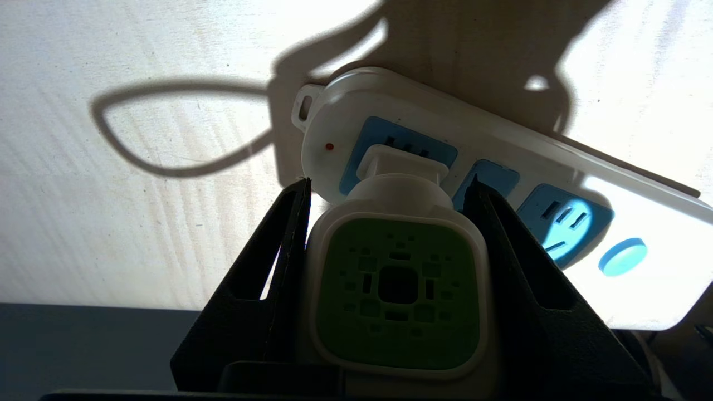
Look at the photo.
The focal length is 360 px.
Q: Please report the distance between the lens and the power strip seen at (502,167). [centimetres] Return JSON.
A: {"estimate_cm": 14.3}
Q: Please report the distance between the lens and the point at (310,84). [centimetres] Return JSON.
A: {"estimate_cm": 14.8}
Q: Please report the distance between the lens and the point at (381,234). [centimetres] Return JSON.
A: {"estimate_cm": 8.6}
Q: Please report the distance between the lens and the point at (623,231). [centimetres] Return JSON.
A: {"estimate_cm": 17.1}
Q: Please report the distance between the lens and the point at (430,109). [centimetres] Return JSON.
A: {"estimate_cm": 13.2}
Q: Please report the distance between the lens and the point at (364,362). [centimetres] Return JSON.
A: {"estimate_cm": 7.1}
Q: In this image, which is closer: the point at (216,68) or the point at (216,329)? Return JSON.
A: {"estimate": "point at (216,329)"}
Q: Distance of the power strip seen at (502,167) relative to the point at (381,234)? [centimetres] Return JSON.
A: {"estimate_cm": 8.0}
